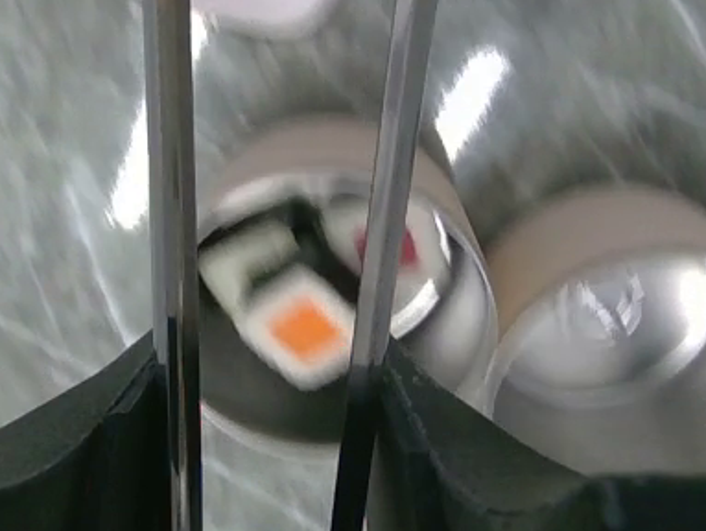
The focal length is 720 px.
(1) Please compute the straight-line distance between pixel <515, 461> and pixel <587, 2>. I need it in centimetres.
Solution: 22.1 cm
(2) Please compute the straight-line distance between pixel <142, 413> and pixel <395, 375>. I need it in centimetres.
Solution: 3.7 cm
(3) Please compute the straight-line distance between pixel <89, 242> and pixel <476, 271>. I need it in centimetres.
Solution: 16.3 cm
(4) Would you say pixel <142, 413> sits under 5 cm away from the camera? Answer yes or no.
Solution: no
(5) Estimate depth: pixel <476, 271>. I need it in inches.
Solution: 9.8 in
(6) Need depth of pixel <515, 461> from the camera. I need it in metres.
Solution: 0.080 m
